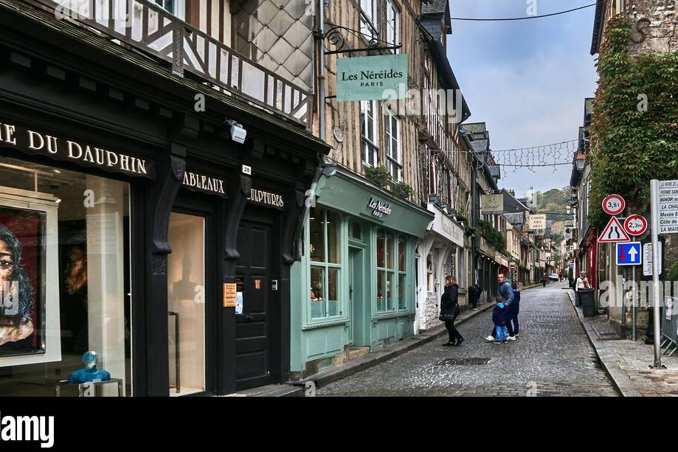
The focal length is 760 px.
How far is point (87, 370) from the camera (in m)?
6.24
